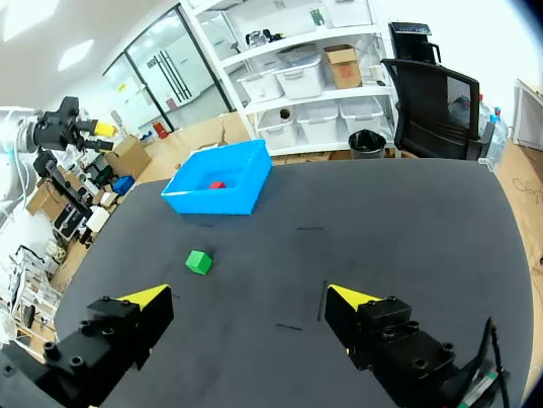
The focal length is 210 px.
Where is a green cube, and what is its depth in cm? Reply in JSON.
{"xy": [197, 263], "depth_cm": 34.4}
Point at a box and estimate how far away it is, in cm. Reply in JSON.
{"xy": [240, 198], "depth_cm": 38.6}
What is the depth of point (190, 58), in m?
2.794
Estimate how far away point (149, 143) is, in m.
3.789
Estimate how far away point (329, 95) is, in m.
1.162
